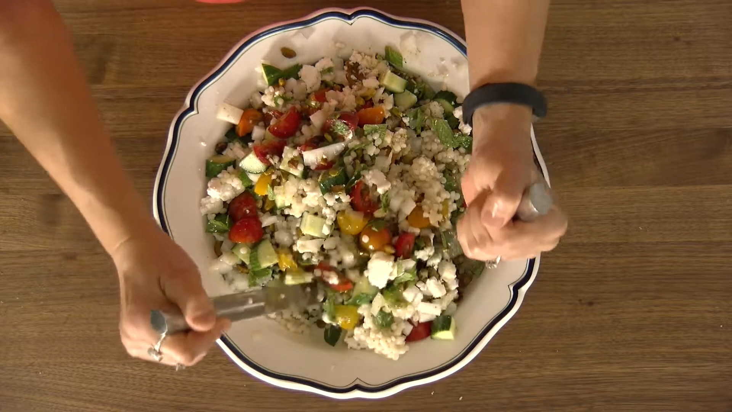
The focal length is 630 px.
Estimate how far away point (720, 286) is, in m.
0.659
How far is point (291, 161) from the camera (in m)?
0.618
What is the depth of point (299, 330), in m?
0.626
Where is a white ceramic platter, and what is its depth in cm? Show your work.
Pixel: (192, 181)
Endpoints: (271, 26), (385, 395)
Apparent size = √((385 − 271)² + (395 − 26)²) = 386 px
Physical size ≈ 38.0 cm
Distance = focal length × physical size ÷ apparent size = 630 × 38.0 ÷ 386 = 62.0 cm
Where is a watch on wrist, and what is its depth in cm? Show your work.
Pixel: (504, 97)
Endpoints: (463, 102), (544, 97)
Apparent size = √((544 − 463)² + (102 − 97)²) = 81 px
Physical size ≈ 6.3 cm
Distance = focal length × physical size ÷ apparent size = 630 × 6.3 ÷ 81 = 49.0 cm
